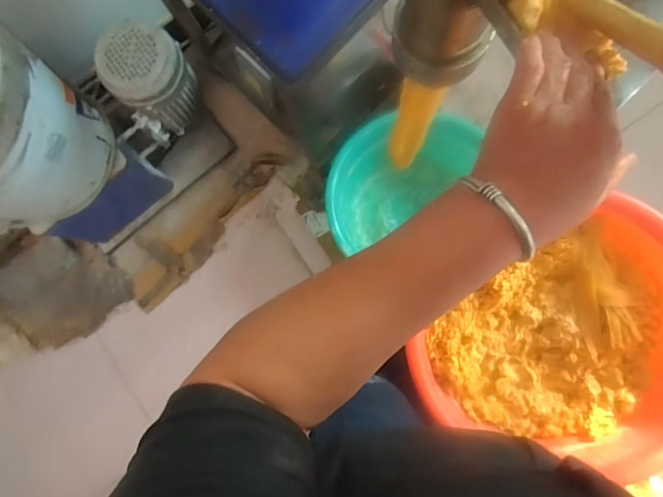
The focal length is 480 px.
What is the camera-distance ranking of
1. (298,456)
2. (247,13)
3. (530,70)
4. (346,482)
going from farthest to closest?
(247,13) → (346,482) → (530,70) → (298,456)

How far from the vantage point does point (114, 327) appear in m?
1.429

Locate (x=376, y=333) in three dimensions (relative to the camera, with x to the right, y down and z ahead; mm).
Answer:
(28, 54, 308)

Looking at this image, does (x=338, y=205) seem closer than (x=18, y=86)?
No

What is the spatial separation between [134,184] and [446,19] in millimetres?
1079

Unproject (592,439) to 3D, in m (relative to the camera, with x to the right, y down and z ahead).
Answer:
(0.405, 0.297, 0.755)

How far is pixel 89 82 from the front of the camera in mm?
1173

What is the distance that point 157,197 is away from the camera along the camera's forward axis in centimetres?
137.7

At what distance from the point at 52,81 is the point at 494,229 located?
829 mm

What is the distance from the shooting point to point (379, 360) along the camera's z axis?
31.6 cm

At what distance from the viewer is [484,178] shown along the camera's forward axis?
318 mm

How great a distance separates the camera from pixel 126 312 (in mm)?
1432

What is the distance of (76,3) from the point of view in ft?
3.863

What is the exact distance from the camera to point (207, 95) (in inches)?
52.95

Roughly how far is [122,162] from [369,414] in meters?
0.849

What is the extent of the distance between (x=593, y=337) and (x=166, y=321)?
1.140 meters

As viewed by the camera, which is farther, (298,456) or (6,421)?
(6,421)

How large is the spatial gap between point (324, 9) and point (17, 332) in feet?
4.500

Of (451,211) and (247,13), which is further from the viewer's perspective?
(247,13)

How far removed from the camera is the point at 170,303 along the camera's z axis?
4.734 feet

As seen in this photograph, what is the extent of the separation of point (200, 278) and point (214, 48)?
647 mm

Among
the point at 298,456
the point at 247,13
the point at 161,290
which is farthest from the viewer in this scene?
the point at 161,290

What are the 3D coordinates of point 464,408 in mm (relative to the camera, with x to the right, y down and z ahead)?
(212, 255, 775)
